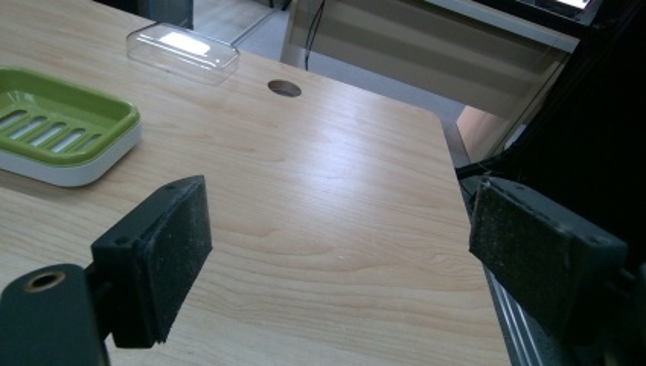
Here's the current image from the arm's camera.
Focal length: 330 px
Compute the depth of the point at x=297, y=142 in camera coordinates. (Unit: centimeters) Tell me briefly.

The camera is separated from the point at x=297, y=142 by 37.4 cm.

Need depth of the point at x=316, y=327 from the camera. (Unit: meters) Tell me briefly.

Along the camera's viewing axis, the point at x=316, y=327 is 0.219 m out.

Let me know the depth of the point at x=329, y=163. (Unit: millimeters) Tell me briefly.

Along the camera's viewing axis, the point at x=329, y=163 is 360 mm out.

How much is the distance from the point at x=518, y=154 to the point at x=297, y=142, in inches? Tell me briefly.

The point at x=518, y=154 and the point at x=297, y=142 sit about 39.3 in from each other.

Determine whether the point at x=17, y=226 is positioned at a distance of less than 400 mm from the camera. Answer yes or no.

Yes

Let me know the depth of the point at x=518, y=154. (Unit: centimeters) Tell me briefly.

The camera is separated from the point at x=518, y=154 by 110.1 cm.

